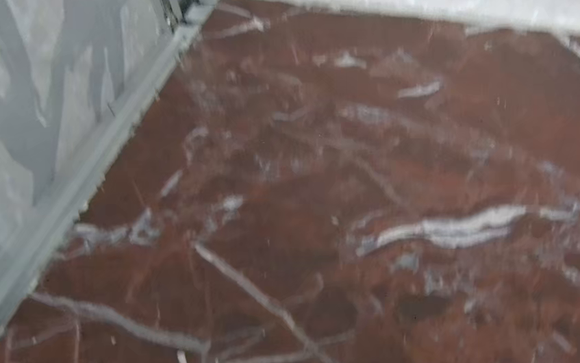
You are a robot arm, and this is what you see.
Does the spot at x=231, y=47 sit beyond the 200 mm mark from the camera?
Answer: yes
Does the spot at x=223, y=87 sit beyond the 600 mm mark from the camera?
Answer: no
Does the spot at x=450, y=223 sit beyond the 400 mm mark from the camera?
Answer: no
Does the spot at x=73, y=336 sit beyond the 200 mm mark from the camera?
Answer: yes
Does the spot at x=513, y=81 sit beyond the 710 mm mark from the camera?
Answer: no
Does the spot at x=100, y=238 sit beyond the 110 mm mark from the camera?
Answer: yes
